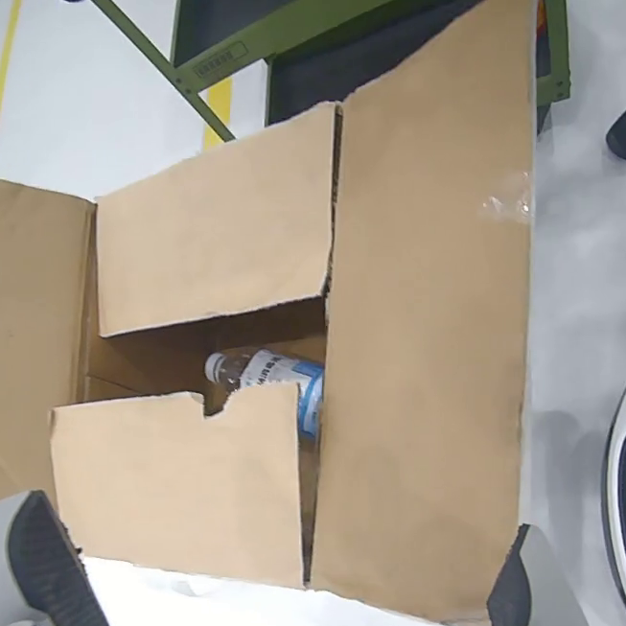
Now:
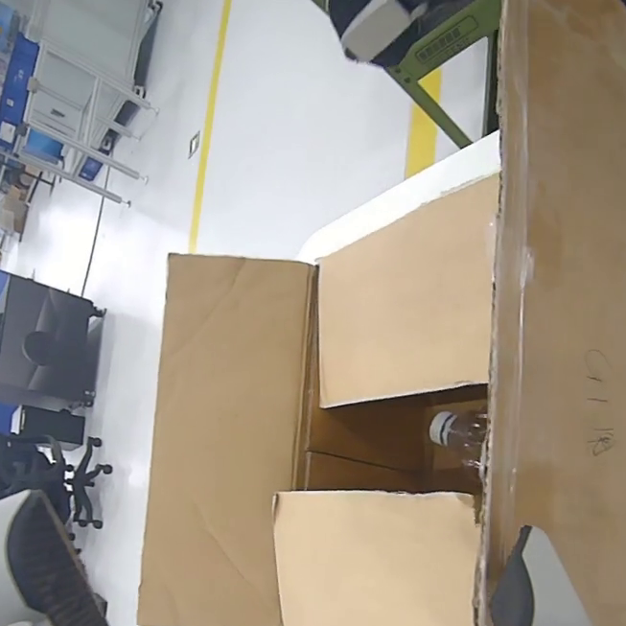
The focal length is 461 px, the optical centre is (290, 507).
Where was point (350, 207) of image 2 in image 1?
hidden
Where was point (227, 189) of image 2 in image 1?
[19, 172]
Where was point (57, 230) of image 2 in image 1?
out of view
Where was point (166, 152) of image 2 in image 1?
out of view
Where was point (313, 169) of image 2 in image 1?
[112, 163]
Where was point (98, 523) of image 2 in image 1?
out of view
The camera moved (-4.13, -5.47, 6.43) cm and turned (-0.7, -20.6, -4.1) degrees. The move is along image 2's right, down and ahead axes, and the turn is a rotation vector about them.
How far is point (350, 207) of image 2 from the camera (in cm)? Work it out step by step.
Same point in image 1: hidden, so can't triangulate
Estimated depth ≈ 148.7 cm
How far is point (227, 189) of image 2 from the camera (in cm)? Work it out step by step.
Same point in image 1: (19, 172)
Lens distortion: too large to triangulate
Estimated depth ≈ 217.4 cm
